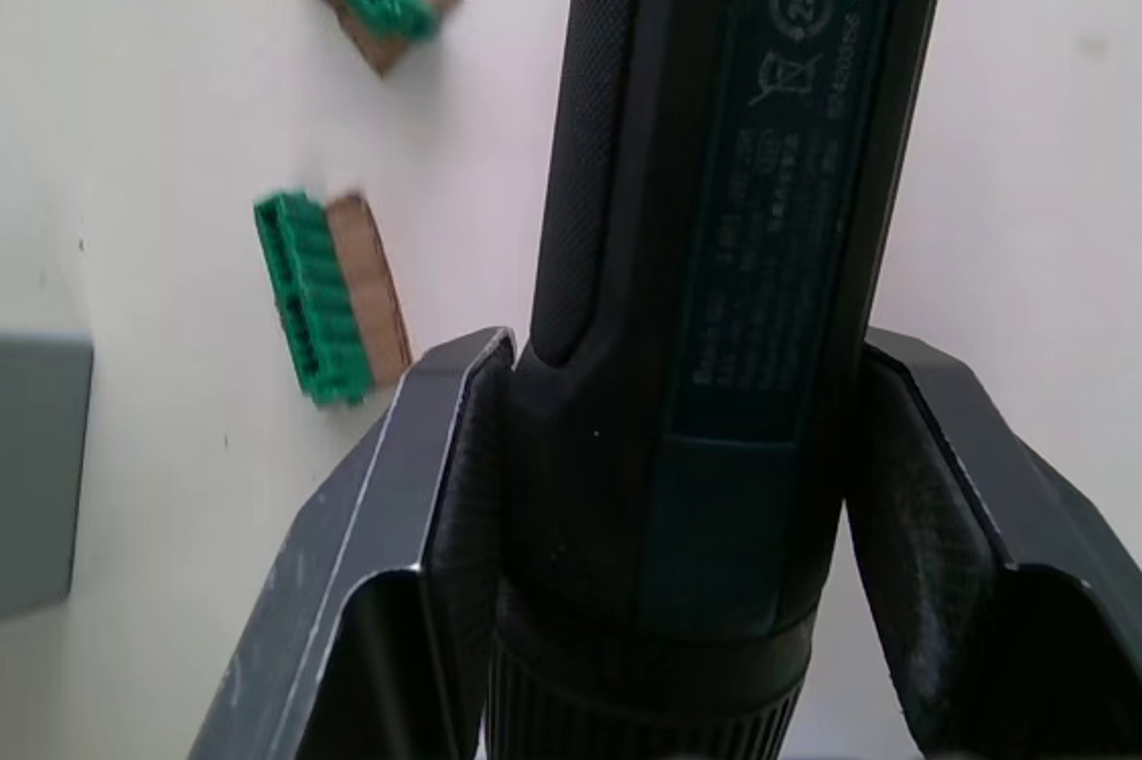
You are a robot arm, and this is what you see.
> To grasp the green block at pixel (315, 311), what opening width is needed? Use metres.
Approximately 0.014 meters
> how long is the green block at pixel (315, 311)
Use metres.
Approximately 0.047 meters
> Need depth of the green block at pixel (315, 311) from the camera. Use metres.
Approximately 0.168 meters
